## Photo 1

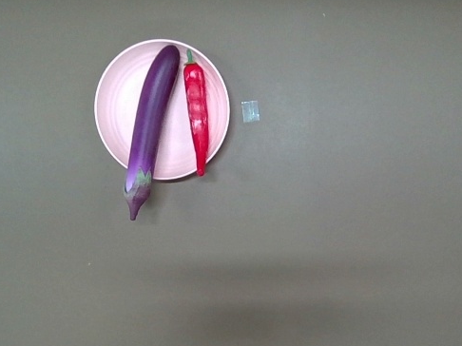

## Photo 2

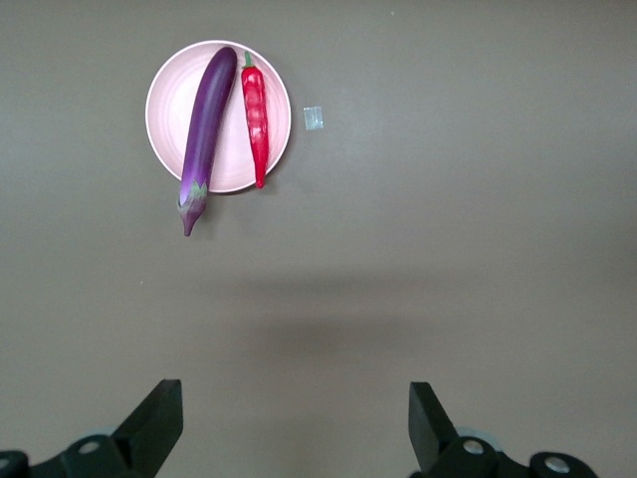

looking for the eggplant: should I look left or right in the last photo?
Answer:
left
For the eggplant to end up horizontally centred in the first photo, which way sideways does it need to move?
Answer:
right
